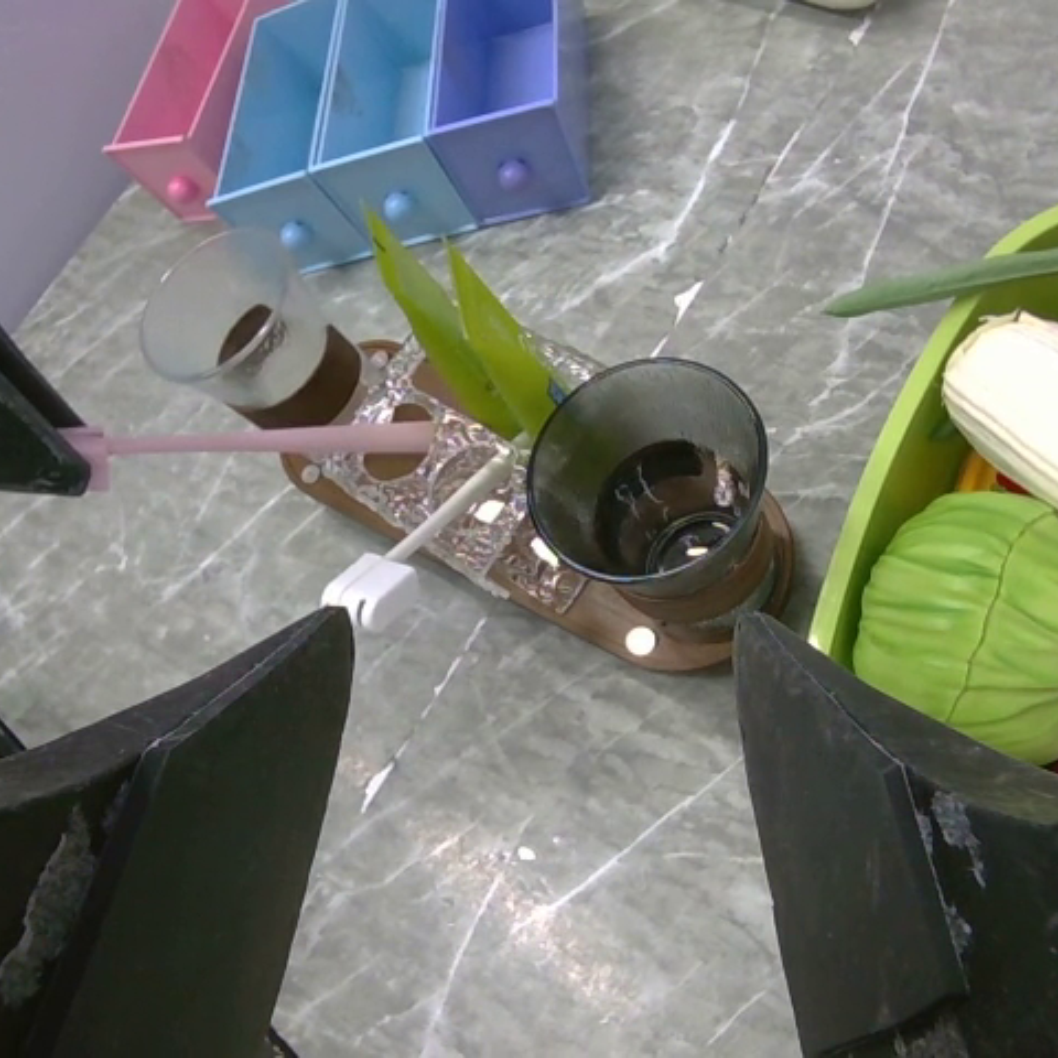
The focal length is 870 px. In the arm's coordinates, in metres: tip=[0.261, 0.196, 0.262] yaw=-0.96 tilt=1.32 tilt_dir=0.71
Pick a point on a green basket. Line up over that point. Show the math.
Green basket: at (913, 468)
Going straight down, the gripper lands at: (773, 803)
Gap right in the image ≈ 0.074 m
Gap up in the image ≈ 0.114 m
Image right, in the arm's axes = (cos(yaw), sin(yaw)) = (cos(-0.96), sin(-0.96)) = (0.574, -0.819)
Image up, in the arm's axes = (-sin(yaw), cos(yaw)) = (0.819, 0.574)
Move = gap right × image right + gap up × image up = 0.074 × (0.574, -0.819) + 0.114 × (0.819, 0.574) = (0.136, 0.005) m
Target = tip + move = (0.261, 0.196) + (0.136, 0.005) = (0.397, 0.201) m
Distance to move = √(0.136² + 0.005²) = 0.136 m
Lined up already (within 0.02 m)? 0.136 ≥ 0.02, so no
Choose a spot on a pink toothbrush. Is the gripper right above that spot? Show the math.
Pink toothbrush: at (95, 441)
Going straight down, the gripper lands at: (773, 803)
Gap right in the image ≈ -0.204 m
Gap up in the image ≈ 0.111 m
Image right, in the arm's axes = (cos(yaw), sin(yaw)) = (cos(-0.96), sin(-0.96)) = (0.574, -0.819)
Image up, in the arm's axes = (-sin(yaw), cos(yaw)) = (0.819, 0.574)
Move = gap right × image right + gap up × image up = -0.204 × (0.574, -0.819) + 0.111 × (0.819, 0.574) = (-0.026, 0.231) m
Target = tip + move = (0.261, 0.196) + (-0.026, 0.231) = (0.235, 0.427) m
Distance to move = √((-0.026)² + 0.231²) = 0.232 m
Lined up (within 0.02 m)? 0.232 ≥ 0.02, so no
